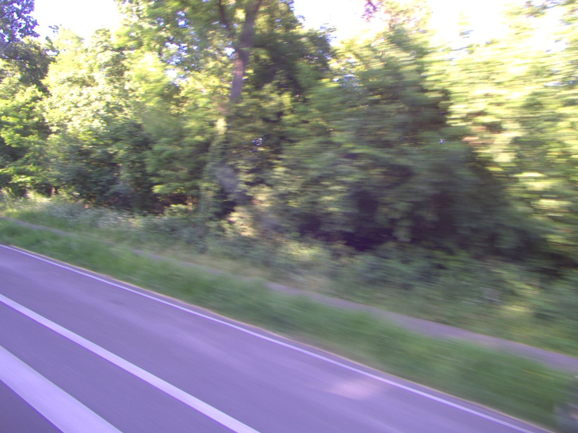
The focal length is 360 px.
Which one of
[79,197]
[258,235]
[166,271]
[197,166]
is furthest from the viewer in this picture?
[79,197]

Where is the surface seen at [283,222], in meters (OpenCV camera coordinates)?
(-0.16, 0.16, 10.79)

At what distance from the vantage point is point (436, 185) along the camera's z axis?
732 cm

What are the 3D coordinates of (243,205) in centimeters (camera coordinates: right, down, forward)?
(-172, -40, 1382)

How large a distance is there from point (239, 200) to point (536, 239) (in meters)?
9.63

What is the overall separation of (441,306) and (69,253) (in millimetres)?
9173

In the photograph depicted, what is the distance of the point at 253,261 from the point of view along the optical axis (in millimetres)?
10743

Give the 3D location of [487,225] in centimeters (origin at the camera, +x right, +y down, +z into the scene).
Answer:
(461, 21, 800)

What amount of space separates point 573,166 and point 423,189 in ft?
26.1

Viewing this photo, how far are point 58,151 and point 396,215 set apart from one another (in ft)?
59.2

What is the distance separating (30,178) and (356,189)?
22413 mm

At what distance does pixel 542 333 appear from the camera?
21.1ft

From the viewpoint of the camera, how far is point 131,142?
54.6ft

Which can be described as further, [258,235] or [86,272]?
[258,235]

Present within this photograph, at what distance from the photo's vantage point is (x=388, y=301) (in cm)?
823

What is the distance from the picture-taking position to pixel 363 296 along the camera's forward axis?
8253 mm

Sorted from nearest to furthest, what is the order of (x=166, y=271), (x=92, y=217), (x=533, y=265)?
(x=166, y=271) < (x=533, y=265) < (x=92, y=217)

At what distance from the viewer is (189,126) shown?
1558 cm

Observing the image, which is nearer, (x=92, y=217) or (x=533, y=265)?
(x=533, y=265)

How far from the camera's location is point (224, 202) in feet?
48.1

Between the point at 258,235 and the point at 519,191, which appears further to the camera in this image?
the point at 258,235

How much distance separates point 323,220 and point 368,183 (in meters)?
2.38

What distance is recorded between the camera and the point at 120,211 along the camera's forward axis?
16982 mm
